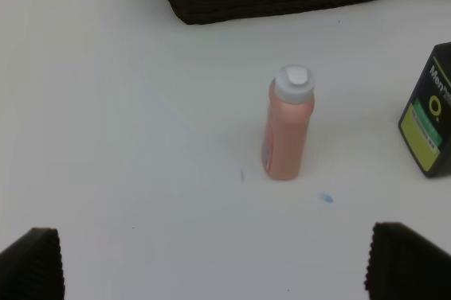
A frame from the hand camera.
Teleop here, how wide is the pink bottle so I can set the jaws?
~3.2 centimetres

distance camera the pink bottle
~35.8 centimetres

